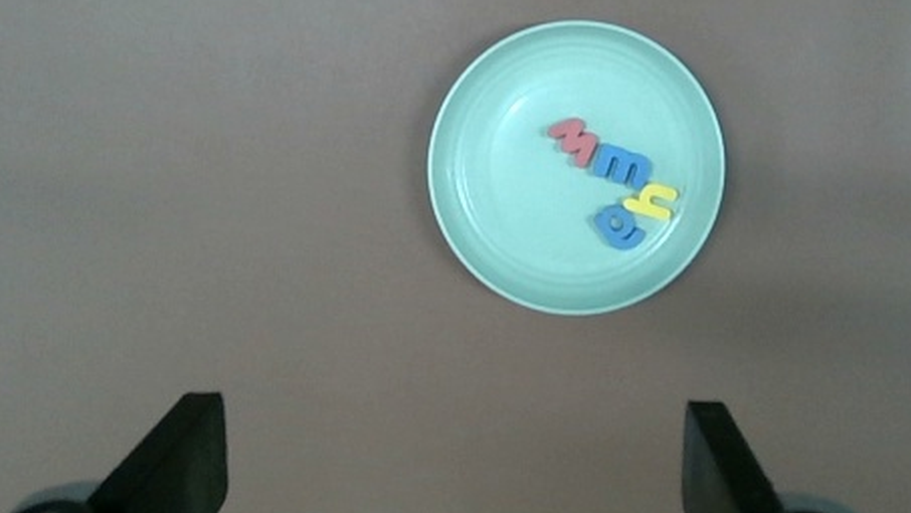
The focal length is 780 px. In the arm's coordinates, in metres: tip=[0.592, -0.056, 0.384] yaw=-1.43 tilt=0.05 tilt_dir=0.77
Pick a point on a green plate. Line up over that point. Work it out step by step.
Green plate: at (499, 157)
Going straight down, the gripper lands at: (506, 205)
Error right in the picture ≈ -0.004 m
Error up in the picture ≈ 0.033 m
Picture right, in the arm's axes = (cos(yaw), sin(yaw)) = (cos(-1.43), sin(-1.43)) = (0.140, -0.990)
Picture up, in the arm's axes = (-sin(yaw), cos(yaw)) = (0.990, 0.140)
Move = error right · picture right + error up · picture up = -0.004 · (0.140, -0.990) + 0.033 · (0.990, 0.140) = (0.032, 0.009) m
Goal = tip + move = (0.592, -0.056) + (0.032, 0.009) = (0.624, -0.047) m
Length of the move = √(0.032² + 0.009²) = 0.033 m
Lined up already (within 0.02 m)? 0.033 ≥ 0.02, so no
